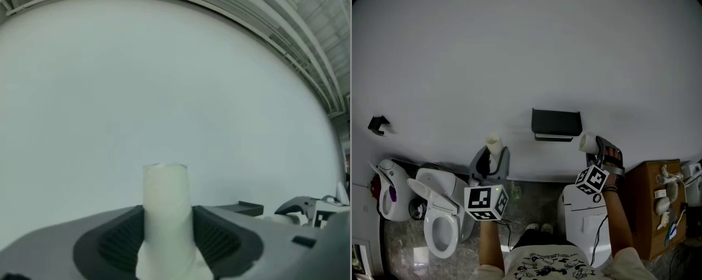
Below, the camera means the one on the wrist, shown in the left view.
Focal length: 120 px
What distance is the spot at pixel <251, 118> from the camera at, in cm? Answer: 40.5 cm
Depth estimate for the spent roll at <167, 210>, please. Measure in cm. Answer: 9.5 cm
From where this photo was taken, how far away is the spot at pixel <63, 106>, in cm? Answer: 24.3 cm
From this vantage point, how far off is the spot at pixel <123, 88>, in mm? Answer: 303 mm
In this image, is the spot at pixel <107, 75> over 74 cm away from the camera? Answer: no
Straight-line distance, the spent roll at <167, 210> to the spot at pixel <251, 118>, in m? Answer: 0.449 m
